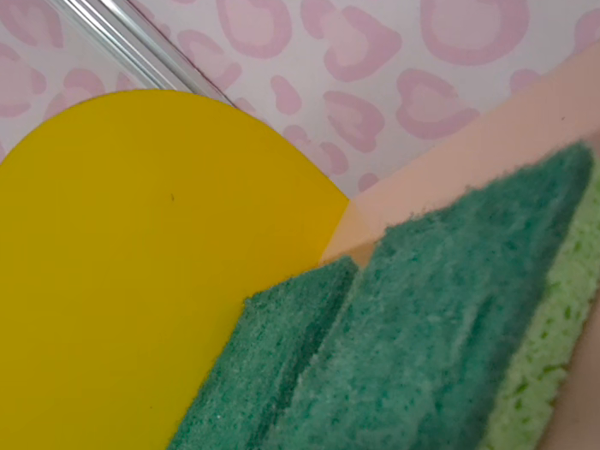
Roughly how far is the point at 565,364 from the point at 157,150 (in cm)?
18.6

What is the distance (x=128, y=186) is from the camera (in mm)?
241

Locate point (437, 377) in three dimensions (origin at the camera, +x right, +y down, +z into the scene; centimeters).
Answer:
(2.8, 3.0, 11.9)

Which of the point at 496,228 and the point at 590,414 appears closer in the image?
the point at 590,414

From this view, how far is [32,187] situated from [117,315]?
5.6 centimetres

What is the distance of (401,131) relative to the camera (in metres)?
0.519

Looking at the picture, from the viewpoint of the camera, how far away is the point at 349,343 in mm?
159

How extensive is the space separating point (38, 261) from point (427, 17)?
1.081 ft

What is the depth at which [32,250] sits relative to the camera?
0.689 feet

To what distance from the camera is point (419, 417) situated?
11.5 centimetres

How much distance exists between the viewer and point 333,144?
569 mm

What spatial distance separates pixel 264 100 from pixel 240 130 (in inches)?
11.62

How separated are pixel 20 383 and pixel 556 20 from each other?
0.372 metres

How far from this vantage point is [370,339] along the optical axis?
151 mm

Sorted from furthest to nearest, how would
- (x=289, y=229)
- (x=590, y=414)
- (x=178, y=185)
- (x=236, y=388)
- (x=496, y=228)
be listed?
(x=289, y=229) → (x=178, y=185) → (x=236, y=388) → (x=496, y=228) → (x=590, y=414)

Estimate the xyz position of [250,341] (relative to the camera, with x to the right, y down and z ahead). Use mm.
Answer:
(-20, 43, 217)

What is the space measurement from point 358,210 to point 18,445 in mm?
181

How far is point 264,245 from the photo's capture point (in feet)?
0.886

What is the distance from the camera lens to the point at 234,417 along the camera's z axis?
0.602ft

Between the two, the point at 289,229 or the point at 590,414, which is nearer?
the point at 590,414

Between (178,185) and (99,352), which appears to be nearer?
(99,352)

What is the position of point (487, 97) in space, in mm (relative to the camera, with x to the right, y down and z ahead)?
(133, -82, 460)

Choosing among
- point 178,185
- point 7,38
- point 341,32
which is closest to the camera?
point 178,185
